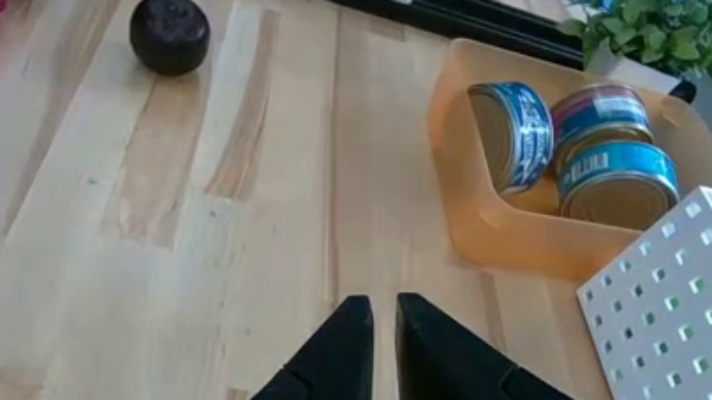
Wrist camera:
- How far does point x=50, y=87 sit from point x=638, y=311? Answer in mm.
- 415 millimetres
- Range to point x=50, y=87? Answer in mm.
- 386 millimetres
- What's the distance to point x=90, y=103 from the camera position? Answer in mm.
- 388 millimetres
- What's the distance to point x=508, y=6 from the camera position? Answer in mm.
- 667 millimetres
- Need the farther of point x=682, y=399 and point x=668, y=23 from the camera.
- Point x=668, y=23
